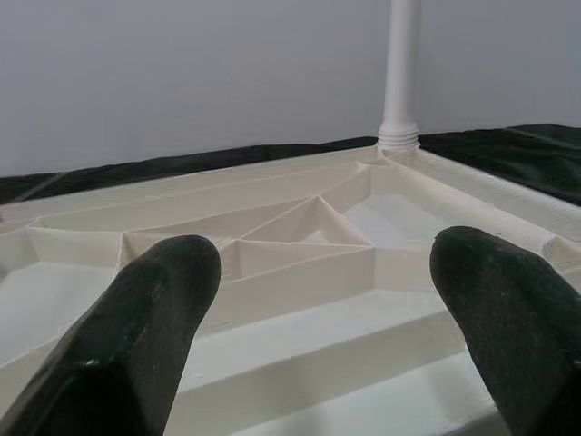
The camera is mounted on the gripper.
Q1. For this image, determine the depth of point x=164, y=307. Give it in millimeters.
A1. 69 millimeters

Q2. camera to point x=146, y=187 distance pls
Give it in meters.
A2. 0.379 meters

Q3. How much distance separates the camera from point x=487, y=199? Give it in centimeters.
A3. 33.2 centimeters

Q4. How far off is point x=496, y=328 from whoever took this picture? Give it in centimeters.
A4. 7.3 centimeters

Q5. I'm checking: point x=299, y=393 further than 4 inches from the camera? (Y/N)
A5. Y

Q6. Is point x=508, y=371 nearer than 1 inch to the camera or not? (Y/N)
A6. N

